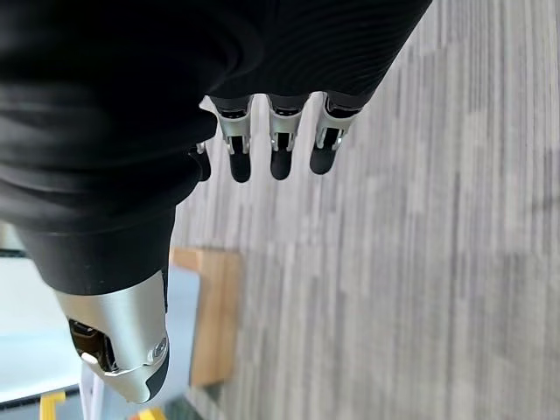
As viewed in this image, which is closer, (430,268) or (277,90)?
(277,90)

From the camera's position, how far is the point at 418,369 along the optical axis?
1.532ft

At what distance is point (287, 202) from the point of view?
0.712m

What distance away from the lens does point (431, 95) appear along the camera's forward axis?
46.0 cm

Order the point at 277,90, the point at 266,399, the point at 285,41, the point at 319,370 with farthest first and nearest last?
the point at 266,399, the point at 319,370, the point at 277,90, the point at 285,41

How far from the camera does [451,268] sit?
1.437 ft

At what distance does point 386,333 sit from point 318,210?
282 mm

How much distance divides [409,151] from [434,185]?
73mm

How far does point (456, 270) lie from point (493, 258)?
5.2cm

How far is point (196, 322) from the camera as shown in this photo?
0.789 meters

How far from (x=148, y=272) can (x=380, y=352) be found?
0.557 metres

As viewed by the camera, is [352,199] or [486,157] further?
[352,199]

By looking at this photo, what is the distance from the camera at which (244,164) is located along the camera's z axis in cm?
18.5

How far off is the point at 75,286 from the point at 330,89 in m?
0.093

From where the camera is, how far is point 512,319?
38.1 cm

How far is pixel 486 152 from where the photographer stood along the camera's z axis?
0.407 meters

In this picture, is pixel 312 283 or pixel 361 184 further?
pixel 312 283

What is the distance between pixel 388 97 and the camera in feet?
1.694

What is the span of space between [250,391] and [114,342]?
84.4 centimetres

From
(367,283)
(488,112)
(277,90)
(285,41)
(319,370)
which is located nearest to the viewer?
(285,41)

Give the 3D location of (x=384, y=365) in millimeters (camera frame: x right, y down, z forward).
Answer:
(217, 261, 510)

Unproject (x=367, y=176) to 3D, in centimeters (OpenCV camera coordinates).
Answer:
(19.8, -9.3, 54.7)

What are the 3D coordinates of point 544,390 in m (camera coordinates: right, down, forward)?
(0.362, 0.218, 0.350)
